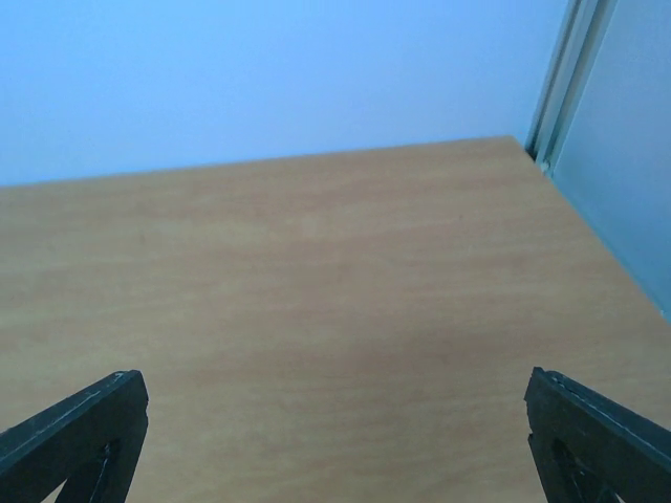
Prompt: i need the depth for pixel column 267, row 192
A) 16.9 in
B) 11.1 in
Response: A

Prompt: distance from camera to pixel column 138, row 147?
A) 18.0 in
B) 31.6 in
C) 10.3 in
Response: A

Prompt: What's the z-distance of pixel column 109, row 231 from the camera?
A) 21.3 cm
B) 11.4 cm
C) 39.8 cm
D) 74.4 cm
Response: C

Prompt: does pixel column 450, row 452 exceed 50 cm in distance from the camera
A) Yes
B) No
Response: B

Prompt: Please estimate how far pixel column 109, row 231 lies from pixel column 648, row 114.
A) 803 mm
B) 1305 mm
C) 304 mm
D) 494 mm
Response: D

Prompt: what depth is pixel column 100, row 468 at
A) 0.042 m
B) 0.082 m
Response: B

